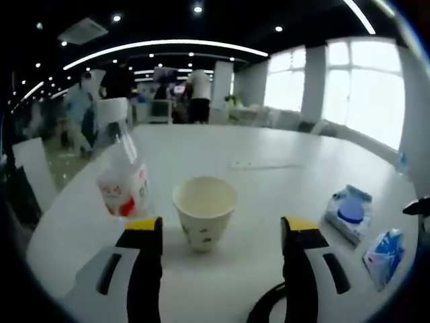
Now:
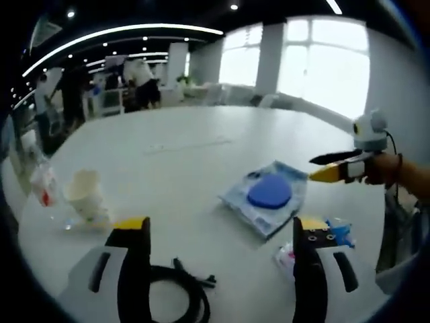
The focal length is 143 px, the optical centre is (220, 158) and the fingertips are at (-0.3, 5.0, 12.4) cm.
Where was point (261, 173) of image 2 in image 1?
[340, 195]
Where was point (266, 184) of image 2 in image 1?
[347, 204]
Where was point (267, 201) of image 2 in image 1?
[352, 217]
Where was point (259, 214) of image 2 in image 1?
[352, 227]
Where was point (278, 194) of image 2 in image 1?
[357, 212]
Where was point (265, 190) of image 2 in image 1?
[348, 208]
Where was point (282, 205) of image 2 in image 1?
[361, 220]
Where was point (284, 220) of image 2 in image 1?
[365, 231]
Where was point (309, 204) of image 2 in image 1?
[374, 220]
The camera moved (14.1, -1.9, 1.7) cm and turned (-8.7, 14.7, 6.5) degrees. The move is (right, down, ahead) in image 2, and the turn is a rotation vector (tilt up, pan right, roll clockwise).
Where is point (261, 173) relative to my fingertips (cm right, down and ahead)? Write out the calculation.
Same point in image 1: (340, 195)
Lens distortion: too large to triangulate
Estimated depth ≈ 31.9 cm
Right of the camera ≈ 9.4 cm
Down from the camera ≈ 3.6 cm
From the fingertips = (right, down, depth) − fingertips = (9.4, 3.6, 31.9) − (-0.3, 5.0, 12.4) = (9.7, -1.4, 19.5) cm
Would closing now pinch that exact spot? no
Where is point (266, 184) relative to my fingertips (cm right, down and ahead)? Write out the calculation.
Same point in image 1: (347, 204)
Lens distortion: too large to triangulate
Estimated depth ≈ 28.1 cm
Right of the camera ≈ 9.4 cm
Down from the camera ≈ 5.5 cm
From the fingertips = (right, down, depth) − fingertips = (9.4, 5.5, 28.1) − (-0.3, 5.0, 12.4) = (9.7, 0.5, 15.7) cm
Would closing now pinch that exact spot? no
